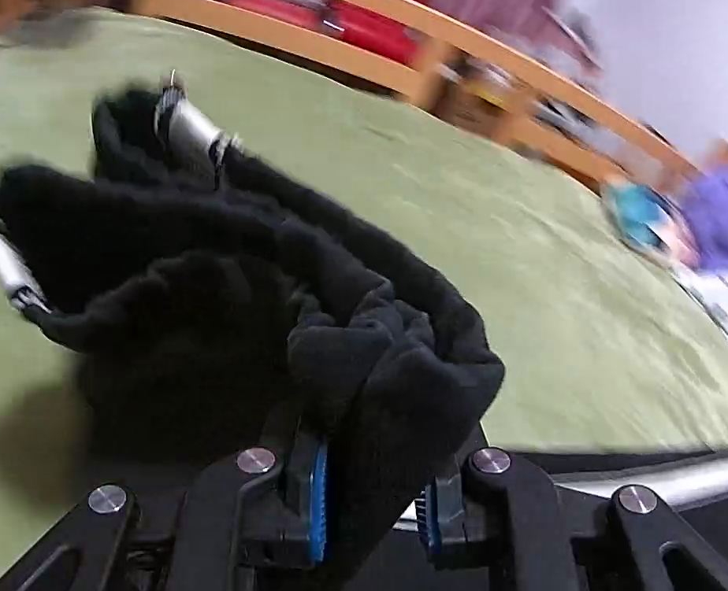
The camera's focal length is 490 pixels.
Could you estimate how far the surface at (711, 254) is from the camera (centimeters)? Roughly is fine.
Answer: Depth: 116 cm.
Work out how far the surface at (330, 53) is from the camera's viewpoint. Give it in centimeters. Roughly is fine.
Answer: Its depth is about 96 cm.
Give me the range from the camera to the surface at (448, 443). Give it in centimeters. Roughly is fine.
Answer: Depth: 8 cm.
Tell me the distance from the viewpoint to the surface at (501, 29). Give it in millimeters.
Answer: The camera is 2230 mm from the surface at (501, 29).
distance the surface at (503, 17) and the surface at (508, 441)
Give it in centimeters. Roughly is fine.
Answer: Around 245 cm, point to point.
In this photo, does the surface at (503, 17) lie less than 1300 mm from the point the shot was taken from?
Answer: No
